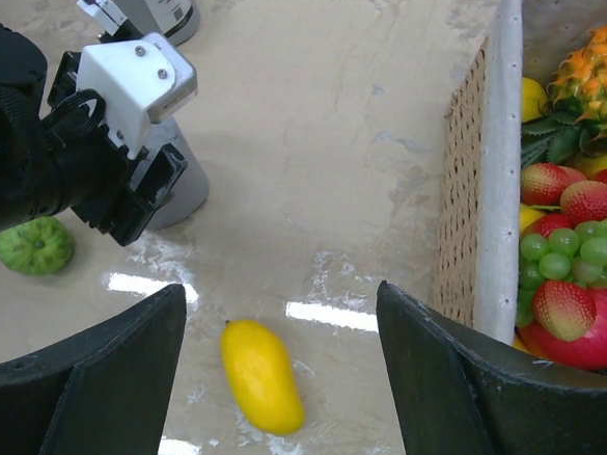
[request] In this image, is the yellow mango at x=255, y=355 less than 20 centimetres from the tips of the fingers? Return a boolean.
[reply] false
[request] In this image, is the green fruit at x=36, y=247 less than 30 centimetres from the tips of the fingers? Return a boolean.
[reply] false
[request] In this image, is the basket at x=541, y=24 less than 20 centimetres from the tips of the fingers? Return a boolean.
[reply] false
